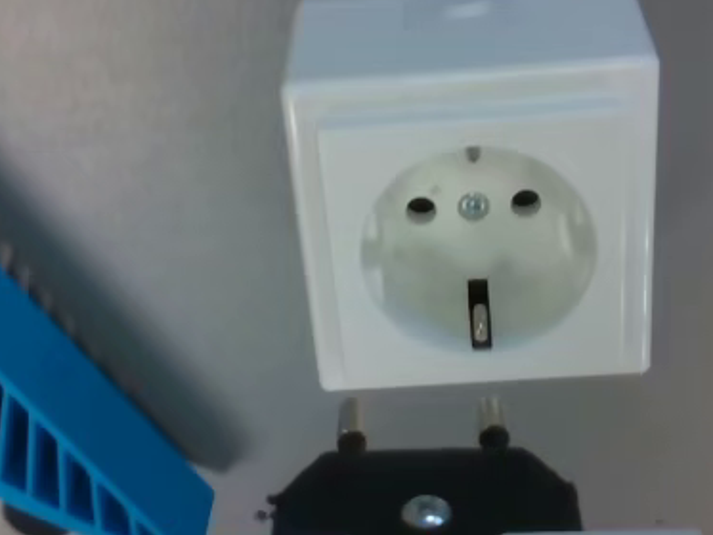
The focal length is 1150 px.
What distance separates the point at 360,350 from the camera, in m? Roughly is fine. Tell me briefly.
The camera is 0.21 metres from the point at 360,350.
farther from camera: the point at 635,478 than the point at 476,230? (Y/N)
Y
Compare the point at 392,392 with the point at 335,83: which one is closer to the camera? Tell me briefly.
The point at 335,83 is nearer the lens.
